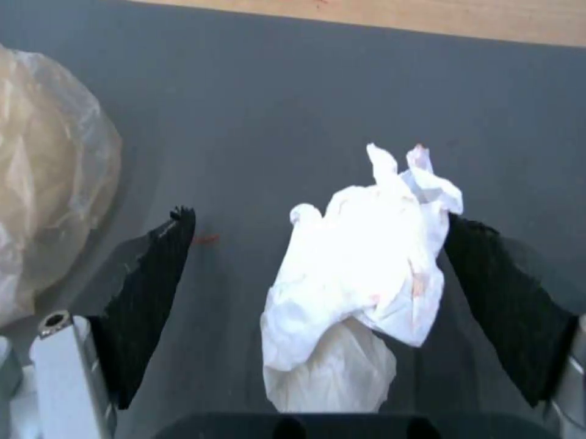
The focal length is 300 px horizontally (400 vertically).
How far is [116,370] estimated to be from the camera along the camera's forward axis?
0.245 ft

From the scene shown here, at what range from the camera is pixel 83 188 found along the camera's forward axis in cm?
11.1

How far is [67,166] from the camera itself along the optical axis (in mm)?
105

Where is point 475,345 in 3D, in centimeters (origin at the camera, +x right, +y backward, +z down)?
(7.2, -11.7, 3.8)

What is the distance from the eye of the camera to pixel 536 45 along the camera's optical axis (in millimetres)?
201

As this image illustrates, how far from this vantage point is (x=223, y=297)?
0.113 metres

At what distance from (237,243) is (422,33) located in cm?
17.0

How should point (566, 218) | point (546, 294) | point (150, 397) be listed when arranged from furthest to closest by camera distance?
point (566, 218) → point (150, 397) → point (546, 294)

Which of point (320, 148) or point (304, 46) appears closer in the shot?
point (320, 148)

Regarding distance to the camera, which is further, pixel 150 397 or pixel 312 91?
pixel 312 91

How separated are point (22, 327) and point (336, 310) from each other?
11.2 centimetres

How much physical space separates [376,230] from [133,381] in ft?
0.244

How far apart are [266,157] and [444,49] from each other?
0.450ft

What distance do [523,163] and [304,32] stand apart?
138 millimetres

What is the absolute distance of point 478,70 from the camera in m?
0.186

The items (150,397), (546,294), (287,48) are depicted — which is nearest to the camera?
(546,294)

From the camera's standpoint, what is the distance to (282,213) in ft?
0.428

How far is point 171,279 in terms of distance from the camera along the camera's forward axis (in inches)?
4.12

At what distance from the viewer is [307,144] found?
0.149 meters

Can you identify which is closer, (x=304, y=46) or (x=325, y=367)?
(x=325, y=367)

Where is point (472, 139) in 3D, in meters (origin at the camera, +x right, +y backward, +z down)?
(0.096, -0.158, -0.032)

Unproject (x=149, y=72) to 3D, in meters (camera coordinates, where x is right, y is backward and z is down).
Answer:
(-0.082, -0.168, -0.063)

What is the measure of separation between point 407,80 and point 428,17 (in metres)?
0.067
